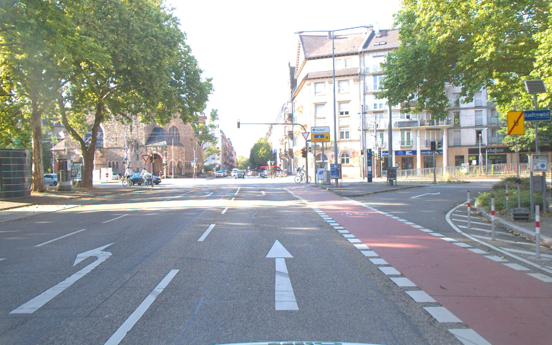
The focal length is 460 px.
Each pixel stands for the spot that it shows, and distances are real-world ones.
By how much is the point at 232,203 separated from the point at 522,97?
76.3 feet

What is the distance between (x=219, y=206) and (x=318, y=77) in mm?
59007

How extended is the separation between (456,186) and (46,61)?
27.3m

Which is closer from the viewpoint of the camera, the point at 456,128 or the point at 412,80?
the point at 412,80

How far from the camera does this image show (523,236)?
34.3 ft

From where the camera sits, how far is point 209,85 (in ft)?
145

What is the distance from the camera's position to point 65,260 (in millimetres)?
7866

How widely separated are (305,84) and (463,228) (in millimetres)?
65338

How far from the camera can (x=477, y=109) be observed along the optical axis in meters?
70.8

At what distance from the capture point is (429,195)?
23.0 metres

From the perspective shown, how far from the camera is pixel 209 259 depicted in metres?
7.79

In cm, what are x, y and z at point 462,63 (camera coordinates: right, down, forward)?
(940, -525, 2402)

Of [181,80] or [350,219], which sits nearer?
[350,219]

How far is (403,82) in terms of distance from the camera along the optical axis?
2783 cm

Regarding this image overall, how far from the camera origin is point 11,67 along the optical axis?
26.0 m

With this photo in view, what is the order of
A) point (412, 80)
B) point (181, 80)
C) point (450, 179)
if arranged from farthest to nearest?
point (181, 80) > point (450, 179) > point (412, 80)

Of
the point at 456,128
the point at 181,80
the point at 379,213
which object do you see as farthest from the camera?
the point at 456,128

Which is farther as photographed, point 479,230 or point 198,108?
point 198,108

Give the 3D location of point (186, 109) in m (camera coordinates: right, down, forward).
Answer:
(-8.63, -5.23, 42.50)

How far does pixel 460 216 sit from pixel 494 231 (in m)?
2.92

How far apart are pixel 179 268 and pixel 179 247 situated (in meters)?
1.90

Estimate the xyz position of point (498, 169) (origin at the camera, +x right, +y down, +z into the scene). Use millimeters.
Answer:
(21717, -27, 46317)

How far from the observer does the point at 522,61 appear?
23.8 meters
